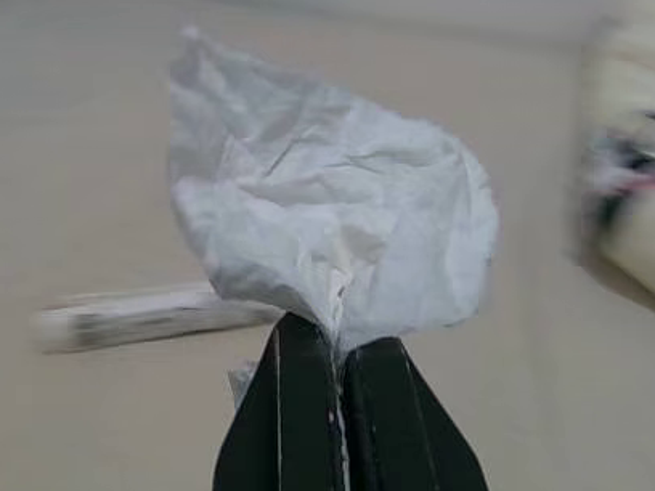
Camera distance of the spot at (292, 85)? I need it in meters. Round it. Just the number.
0.14
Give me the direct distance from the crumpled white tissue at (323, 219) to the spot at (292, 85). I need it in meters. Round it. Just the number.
0.03
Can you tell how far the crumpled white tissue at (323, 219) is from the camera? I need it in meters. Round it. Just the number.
0.12
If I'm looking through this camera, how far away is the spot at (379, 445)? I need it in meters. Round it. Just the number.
0.08
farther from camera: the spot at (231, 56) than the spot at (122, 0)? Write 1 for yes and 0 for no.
0
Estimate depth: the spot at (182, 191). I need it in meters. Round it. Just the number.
0.13
